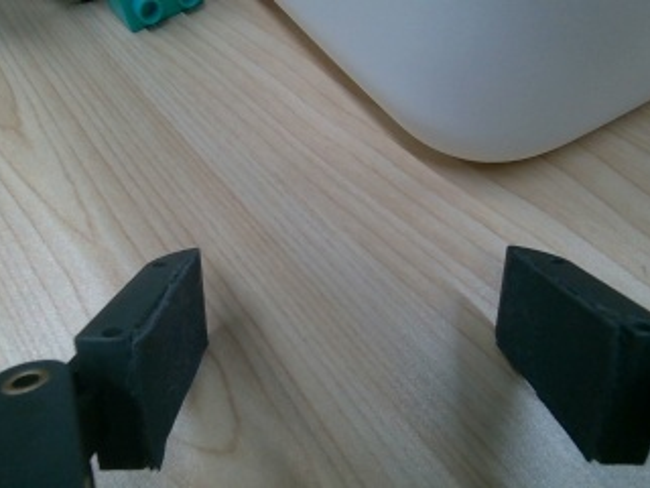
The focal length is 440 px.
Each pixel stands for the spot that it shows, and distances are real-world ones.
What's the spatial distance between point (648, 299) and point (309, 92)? 11.4 cm
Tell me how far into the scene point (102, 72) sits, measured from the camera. 15.1 cm
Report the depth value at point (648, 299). 11.2 cm
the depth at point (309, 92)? 14.7 cm
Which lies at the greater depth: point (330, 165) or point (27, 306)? point (330, 165)
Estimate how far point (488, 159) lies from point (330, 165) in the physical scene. 4.4 cm
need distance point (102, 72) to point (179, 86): 2.9 cm
